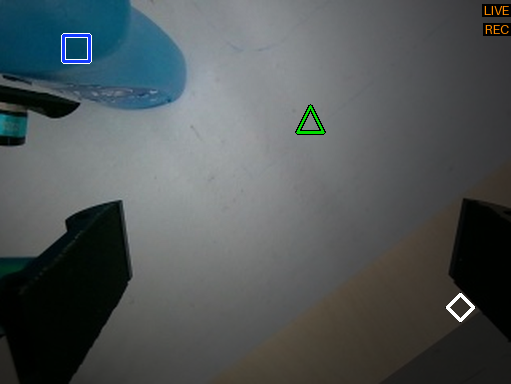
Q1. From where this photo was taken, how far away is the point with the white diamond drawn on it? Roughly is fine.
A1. Estimated at 34 centimeters.

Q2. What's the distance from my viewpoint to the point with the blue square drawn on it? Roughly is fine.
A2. Close to 13 centimeters.

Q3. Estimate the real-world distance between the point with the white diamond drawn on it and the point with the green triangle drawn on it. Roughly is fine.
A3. Roughly 24 centimeters in a straight line.

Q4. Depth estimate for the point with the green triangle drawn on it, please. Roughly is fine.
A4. Around 29 centimeters.

